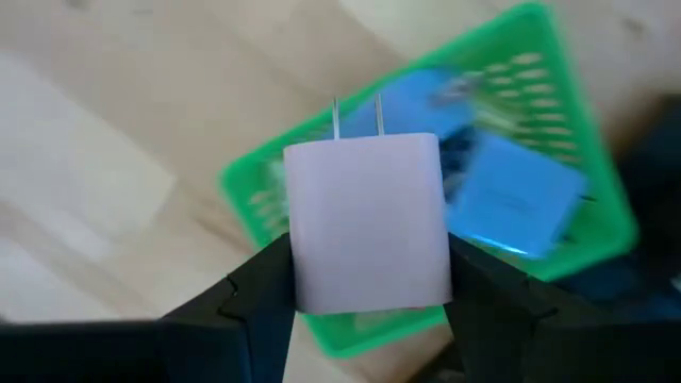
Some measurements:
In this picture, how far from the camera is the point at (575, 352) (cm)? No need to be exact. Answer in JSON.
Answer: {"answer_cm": 5}
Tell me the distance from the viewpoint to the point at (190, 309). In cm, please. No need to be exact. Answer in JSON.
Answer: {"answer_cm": 6}
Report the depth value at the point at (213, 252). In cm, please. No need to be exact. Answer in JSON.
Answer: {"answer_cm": 23}
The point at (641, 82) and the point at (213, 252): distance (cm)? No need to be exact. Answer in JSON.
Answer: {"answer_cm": 27}
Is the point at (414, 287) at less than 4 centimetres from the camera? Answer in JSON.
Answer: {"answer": false}
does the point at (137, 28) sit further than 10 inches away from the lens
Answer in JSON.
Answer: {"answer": false}
